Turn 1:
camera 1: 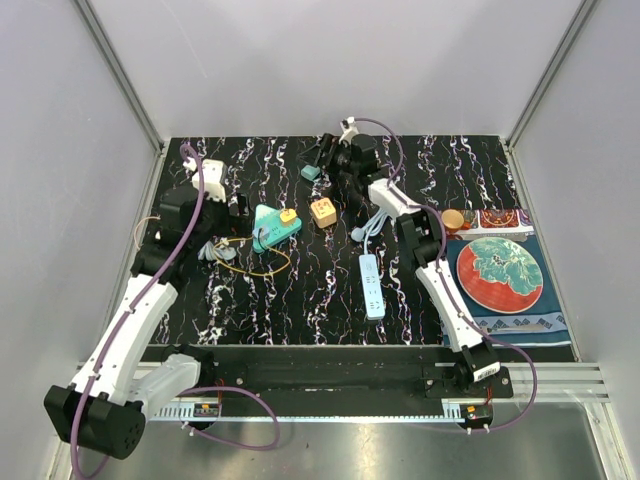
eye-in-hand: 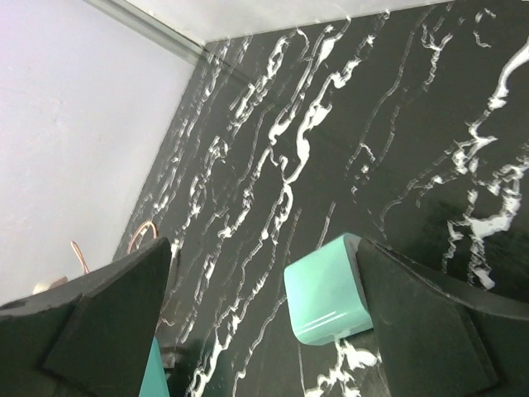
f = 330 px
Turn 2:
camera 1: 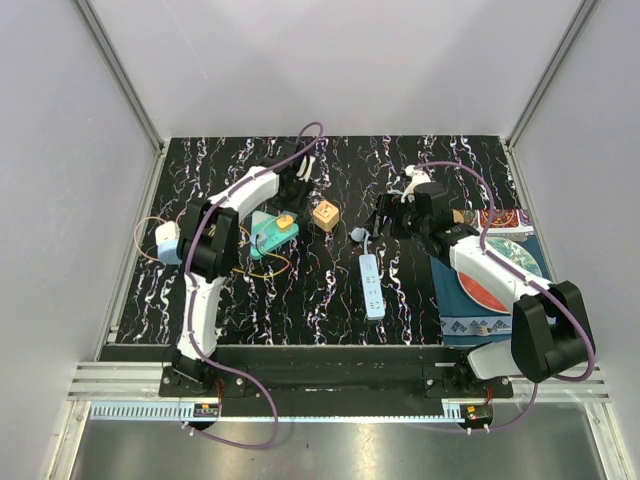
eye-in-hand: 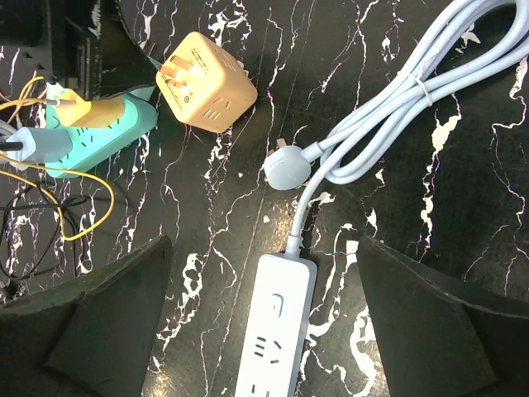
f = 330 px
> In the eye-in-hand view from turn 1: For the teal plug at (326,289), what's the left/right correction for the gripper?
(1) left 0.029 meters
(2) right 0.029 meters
2
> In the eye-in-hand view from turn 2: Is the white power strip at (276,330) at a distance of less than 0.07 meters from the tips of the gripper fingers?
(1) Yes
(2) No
2
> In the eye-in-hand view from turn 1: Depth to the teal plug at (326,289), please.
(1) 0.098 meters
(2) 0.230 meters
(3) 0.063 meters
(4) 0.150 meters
4
